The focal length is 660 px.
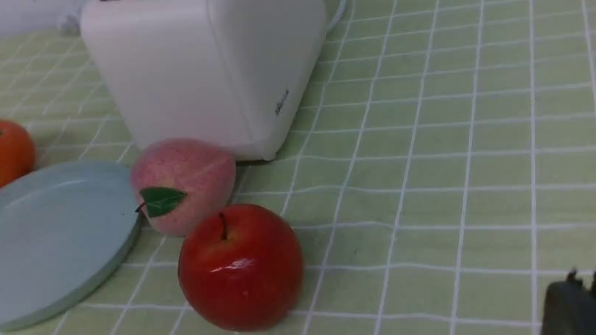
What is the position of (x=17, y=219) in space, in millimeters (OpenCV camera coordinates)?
(-252, 47, 615)

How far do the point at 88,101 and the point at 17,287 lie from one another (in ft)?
0.962

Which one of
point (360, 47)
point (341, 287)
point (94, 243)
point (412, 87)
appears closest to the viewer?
point (341, 287)

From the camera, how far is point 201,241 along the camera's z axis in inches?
16.29

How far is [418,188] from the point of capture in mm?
507

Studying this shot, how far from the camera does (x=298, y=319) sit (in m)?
0.444

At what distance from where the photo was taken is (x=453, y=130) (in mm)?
545

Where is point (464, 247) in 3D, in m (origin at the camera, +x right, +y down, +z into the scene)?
(0.114, 0.055, 0.450)

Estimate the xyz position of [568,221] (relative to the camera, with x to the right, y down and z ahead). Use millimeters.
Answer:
(181, 36, 440)

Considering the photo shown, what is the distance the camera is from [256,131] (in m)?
0.530

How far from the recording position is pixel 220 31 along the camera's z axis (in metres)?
0.473

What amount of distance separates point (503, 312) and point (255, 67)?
257mm

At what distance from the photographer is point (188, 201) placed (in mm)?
484

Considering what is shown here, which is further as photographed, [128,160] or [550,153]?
[128,160]

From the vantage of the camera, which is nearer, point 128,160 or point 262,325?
point 262,325

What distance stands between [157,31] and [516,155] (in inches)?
11.06

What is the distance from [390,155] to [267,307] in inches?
7.46

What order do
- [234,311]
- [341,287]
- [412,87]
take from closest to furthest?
[234,311] → [341,287] → [412,87]

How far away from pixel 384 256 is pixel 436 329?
7.1 cm

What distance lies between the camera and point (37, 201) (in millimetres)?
623

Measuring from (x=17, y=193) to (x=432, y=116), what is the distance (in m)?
0.385

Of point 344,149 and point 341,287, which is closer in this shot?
point 341,287

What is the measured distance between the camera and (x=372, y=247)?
0.473m
